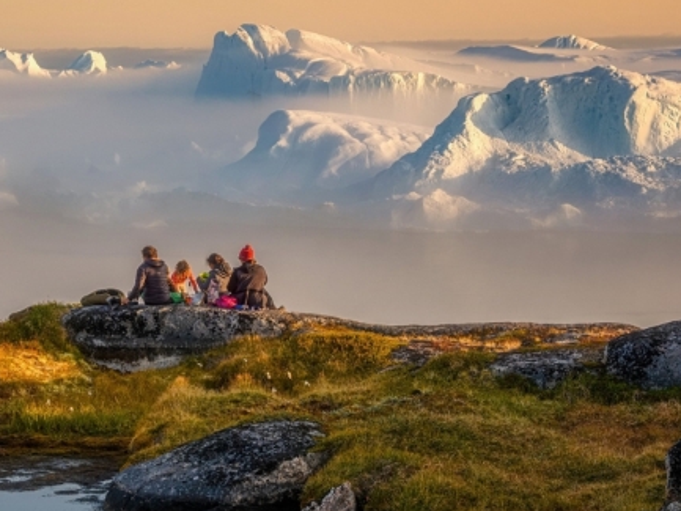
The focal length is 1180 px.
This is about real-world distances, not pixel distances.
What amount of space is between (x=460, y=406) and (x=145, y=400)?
10.4 meters

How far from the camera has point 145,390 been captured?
32687 mm

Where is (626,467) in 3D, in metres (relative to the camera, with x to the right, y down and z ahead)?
(4.92, 3.65, 20.25)

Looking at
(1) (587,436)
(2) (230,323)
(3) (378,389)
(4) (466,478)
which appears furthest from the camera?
(2) (230,323)

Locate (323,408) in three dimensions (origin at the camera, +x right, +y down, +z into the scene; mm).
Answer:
(-374, 3301, 25461)

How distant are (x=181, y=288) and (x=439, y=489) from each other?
72.9 ft

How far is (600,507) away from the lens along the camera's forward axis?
18.1 meters

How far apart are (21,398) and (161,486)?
12028 millimetres

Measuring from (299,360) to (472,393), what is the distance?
7.92m

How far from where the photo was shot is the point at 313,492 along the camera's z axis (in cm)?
1920

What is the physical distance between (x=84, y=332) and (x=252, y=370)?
706cm

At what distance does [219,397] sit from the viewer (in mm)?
26597

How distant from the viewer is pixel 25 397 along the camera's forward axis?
30.6 metres

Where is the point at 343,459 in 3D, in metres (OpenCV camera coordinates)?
(0.05, 3.47, 19.96)

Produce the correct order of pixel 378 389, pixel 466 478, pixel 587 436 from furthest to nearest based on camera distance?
pixel 378 389 > pixel 587 436 > pixel 466 478

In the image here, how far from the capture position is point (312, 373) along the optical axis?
3257 cm

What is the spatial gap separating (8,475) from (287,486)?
25.7 ft

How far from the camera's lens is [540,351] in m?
30.8

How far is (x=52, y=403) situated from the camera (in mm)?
30589

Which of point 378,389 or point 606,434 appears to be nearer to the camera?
point 606,434

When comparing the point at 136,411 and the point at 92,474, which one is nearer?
the point at 92,474

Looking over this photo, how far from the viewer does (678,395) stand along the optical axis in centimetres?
2640
